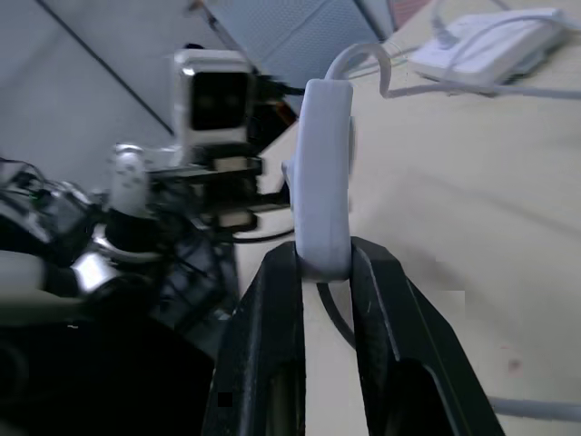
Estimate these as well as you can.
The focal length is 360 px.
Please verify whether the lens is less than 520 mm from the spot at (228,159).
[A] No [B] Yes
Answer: B
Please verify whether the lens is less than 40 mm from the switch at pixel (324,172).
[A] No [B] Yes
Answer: A
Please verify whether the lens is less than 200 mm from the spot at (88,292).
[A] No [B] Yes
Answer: A
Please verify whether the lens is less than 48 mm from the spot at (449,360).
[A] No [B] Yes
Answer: A
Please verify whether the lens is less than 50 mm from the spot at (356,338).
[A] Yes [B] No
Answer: B
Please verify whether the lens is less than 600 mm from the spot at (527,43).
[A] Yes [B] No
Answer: A
